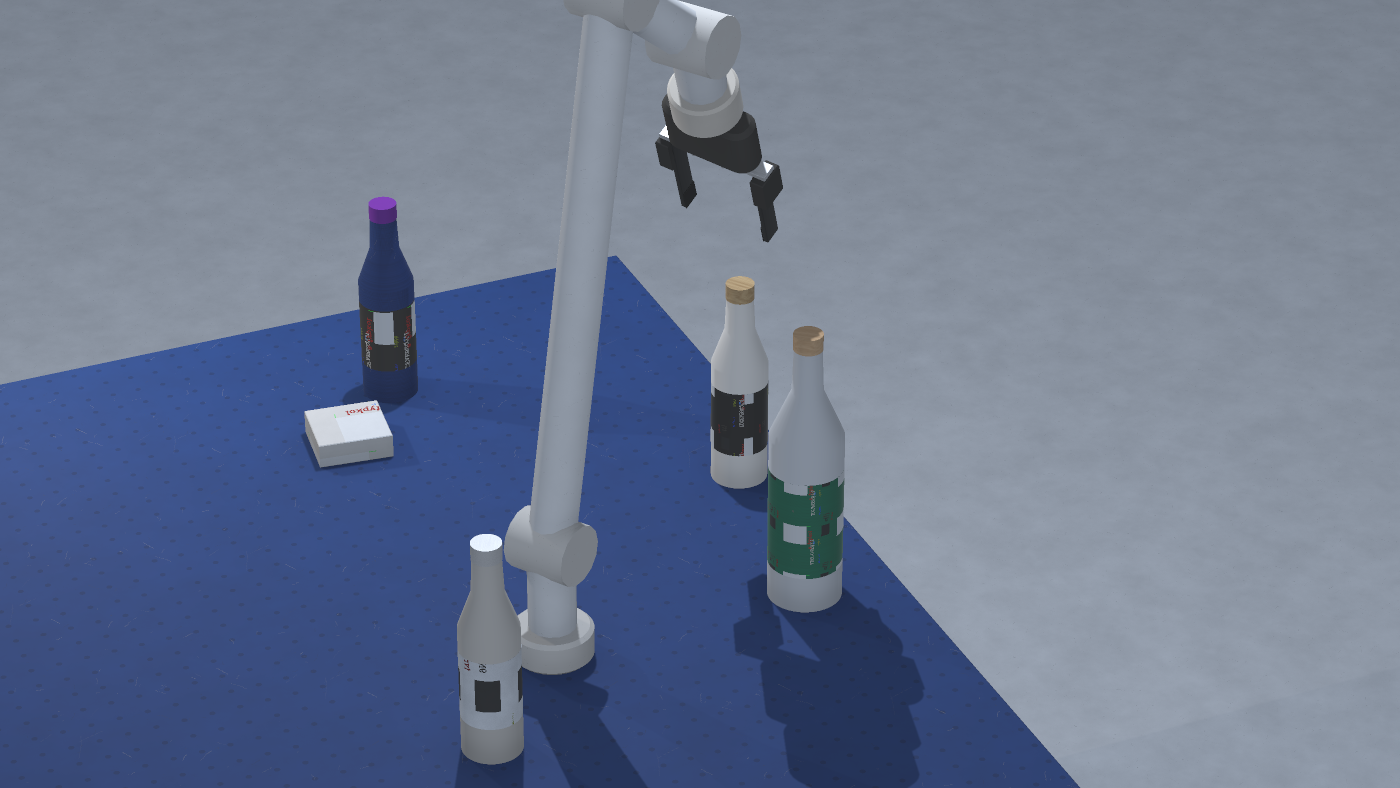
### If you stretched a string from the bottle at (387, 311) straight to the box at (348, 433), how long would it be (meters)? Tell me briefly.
Straight line: 0.14 meters.

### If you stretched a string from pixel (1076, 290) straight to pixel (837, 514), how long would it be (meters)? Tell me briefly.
Straight line: 2.23 meters.

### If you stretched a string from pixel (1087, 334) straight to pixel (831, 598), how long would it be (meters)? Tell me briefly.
Straight line: 2.08 meters.

